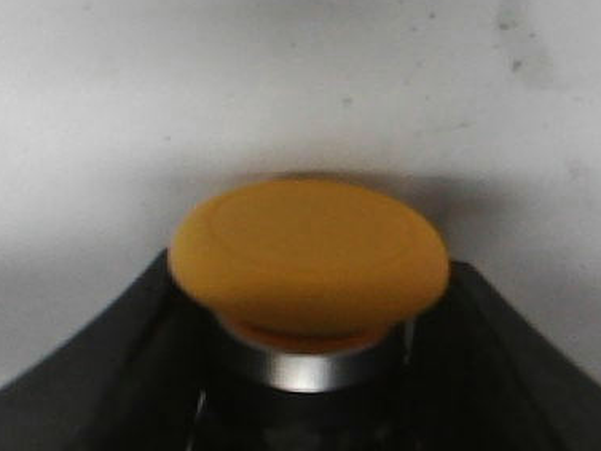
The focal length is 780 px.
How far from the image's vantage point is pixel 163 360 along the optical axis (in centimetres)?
9.3

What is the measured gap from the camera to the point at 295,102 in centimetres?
12.2

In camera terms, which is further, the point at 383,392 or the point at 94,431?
the point at 383,392

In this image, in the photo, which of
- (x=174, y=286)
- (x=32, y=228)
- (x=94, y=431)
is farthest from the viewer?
(x=32, y=228)

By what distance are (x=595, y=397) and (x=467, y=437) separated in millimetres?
18

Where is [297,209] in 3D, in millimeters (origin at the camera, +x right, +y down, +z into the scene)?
(0, -2, 117)

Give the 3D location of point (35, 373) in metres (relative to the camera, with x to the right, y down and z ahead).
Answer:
(-0.028, 0.015, 0.085)

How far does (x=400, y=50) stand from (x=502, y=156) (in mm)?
24

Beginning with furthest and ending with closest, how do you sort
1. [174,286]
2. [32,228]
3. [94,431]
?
[32,228]
[174,286]
[94,431]

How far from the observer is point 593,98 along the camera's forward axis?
12.1 cm

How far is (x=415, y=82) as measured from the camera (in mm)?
120

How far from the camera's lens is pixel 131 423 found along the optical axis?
0.263 feet

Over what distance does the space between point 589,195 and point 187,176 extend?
6.5 centimetres

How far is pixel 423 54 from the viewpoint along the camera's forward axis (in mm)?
119

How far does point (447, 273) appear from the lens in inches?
4.29

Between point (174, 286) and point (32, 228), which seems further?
point (32, 228)

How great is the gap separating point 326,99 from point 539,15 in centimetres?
3.5

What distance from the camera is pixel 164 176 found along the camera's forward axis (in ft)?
0.413

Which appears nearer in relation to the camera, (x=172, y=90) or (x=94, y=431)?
(x=94, y=431)

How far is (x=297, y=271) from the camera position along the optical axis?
10.4 cm

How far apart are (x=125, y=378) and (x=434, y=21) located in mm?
69

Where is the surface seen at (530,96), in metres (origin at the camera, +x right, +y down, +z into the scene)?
(0.036, -0.020, 0.121)

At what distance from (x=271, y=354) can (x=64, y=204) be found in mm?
47
